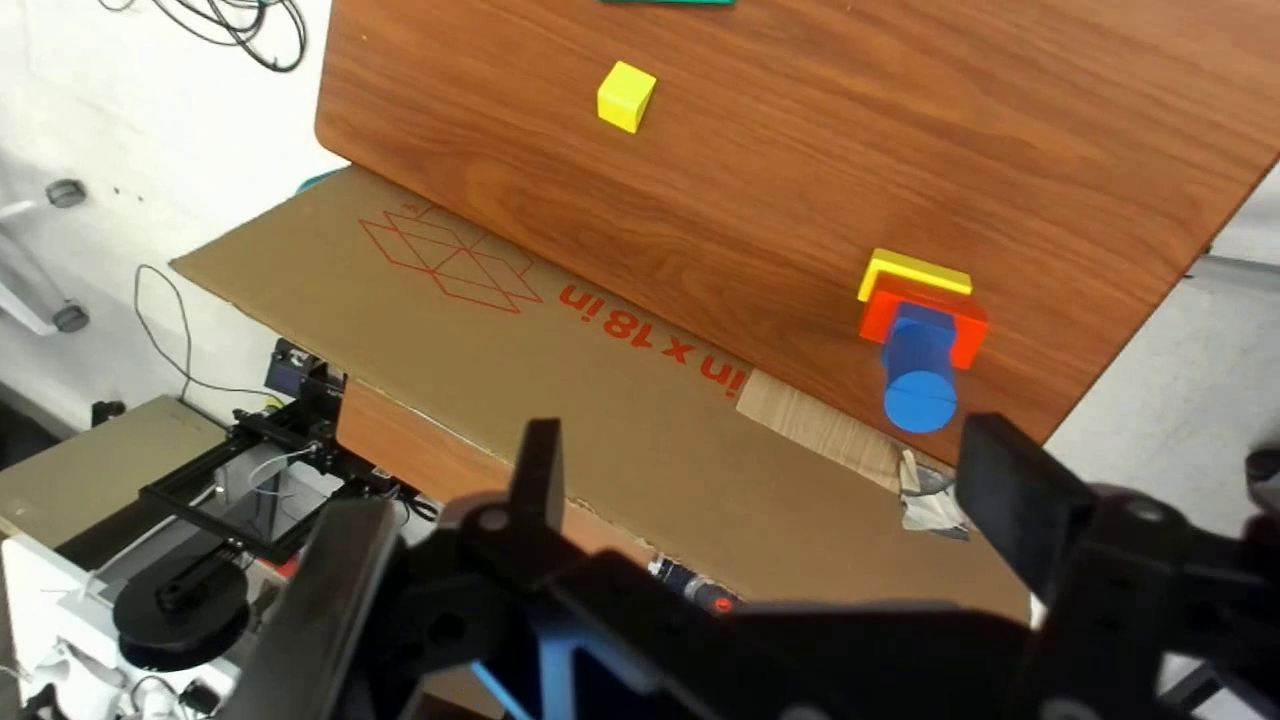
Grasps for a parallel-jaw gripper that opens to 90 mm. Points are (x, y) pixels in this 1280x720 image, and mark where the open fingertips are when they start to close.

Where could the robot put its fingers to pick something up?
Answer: [[867, 380], [973, 368]]

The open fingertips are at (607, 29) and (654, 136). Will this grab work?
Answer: No

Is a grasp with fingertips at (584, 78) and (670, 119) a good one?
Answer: Yes

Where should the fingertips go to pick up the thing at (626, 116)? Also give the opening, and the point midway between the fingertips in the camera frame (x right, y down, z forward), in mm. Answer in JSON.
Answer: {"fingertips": [[593, 80], [659, 116]], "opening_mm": 52, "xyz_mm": [-8, -176, 492]}

